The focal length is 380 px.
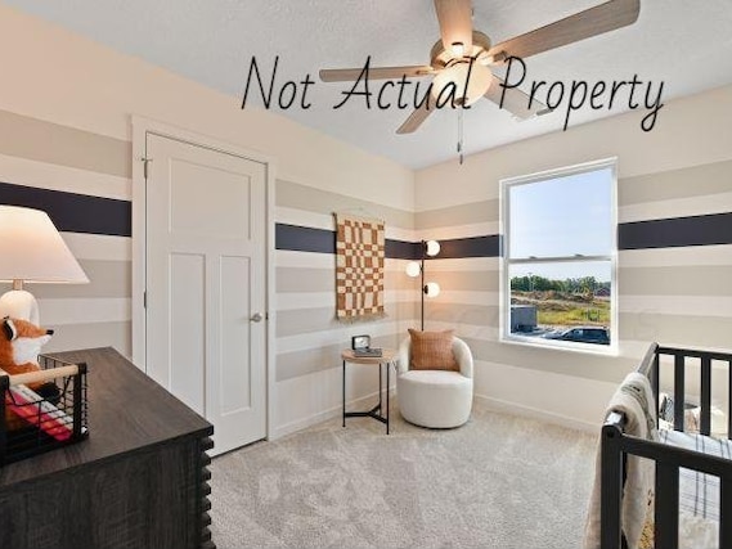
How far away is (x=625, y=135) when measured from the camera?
9.20ft

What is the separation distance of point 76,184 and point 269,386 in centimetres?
174

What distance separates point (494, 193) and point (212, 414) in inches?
117

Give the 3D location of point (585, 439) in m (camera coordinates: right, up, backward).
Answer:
(1.65, -1.23, -2.83)

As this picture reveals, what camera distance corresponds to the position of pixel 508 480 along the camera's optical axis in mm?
2258

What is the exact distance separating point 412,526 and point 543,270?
2.33 meters

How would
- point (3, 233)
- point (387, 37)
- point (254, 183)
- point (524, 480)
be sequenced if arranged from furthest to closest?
point (254, 183), point (524, 480), point (387, 37), point (3, 233)

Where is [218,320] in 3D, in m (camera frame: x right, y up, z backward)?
(-1.00, -0.31, -2.53)

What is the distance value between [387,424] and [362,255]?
4.84 feet

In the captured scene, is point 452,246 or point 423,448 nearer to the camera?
point 423,448

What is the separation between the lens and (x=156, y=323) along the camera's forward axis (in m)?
2.22

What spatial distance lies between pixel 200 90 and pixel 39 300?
1.52m

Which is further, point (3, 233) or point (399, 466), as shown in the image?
point (399, 466)

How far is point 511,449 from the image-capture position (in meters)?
2.66

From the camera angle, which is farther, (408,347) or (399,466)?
(408,347)

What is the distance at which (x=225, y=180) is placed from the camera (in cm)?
255

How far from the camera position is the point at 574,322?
3119 mm

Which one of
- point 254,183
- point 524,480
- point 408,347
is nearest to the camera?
point 524,480

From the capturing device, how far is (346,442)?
274 centimetres

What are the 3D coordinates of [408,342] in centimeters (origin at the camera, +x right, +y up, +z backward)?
(38, -61, -338)

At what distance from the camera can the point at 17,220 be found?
41.6 inches

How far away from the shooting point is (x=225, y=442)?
2.55 meters

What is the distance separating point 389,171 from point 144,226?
2388 millimetres
